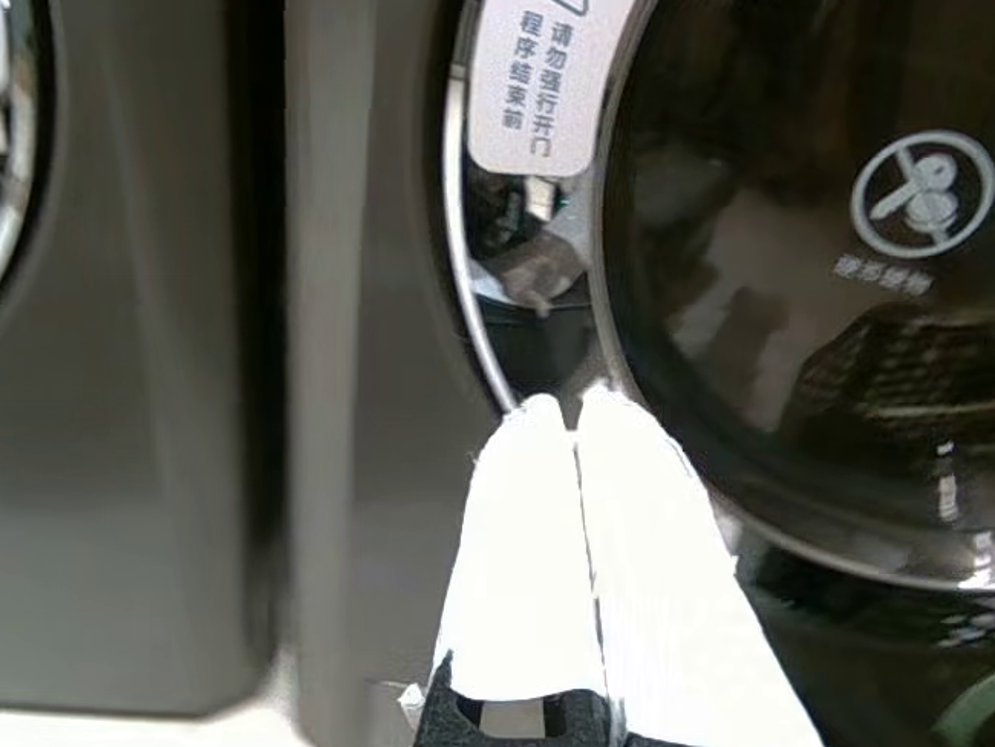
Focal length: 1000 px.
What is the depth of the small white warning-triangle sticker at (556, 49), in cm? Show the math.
Physical size: about 5.1 cm
Edge pixels: (477, 27), (610, 65)
Apparent size = sqrt((610 - 477)^2 + (65 - 27)^2) = 138 px
Depth = focal length * physical size / apparent size = 1000 * 5.1 / 138 = 37.0 cm
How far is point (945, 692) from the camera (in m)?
0.524
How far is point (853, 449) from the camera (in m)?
0.492
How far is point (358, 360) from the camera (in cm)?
49.5
